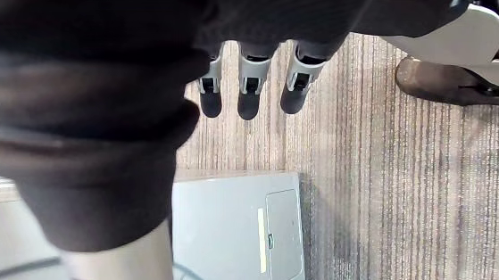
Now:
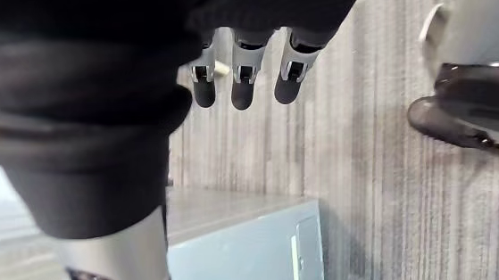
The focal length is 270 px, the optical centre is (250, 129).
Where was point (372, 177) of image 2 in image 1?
[358, 143]
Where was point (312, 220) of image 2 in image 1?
[290, 194]
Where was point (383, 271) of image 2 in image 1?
[371, 253]
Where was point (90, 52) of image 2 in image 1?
on the gripper
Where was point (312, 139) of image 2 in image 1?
hidden
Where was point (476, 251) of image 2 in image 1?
[480, 224]
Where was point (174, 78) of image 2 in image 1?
on the gripper
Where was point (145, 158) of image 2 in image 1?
on the gripper
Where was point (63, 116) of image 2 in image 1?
on the gripper
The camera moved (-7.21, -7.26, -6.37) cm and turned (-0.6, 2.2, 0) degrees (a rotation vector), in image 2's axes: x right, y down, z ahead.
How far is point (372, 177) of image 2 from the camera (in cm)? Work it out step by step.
Same point in image 1: (358, 143)
Lens distortion: small
Without the rotation = (358, 143) rotated by (0.6, -2.2, 0) degrees = (346, 140)
Parallax in y = 140 - 177 = -37 px
Pixels from centre = 140 - 129 = 11 px
Depth = (focal length * move down - pixels from centre * move ahead) / parallax = (270 * (-7.26) - 11 * (-6.37)) / (-37) = (-1960.2 - (-70.07)) / (-37) = -1890.13 / (-37) = 51.1 cm
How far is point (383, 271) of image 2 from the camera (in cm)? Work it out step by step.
Same point in image 1: (371, 253)
Lens distortion: small
Without the rotation = (371, 253) rotated by (0.6, -2.2, 0) degrees = (358, 248)
Parallax in x = 358 - 383 = -25 px
Pixels from centre = 358 - 250 = 108 px
Depth = (focal length * move right - pixels from centre * move ahead) / parallax = (270 * (-7.21) - 108 * (-6.37)) / (-25) = (-1946.7 - (-687.96)) / (-25) = -1258.74 / (-25) = 50.3 cm
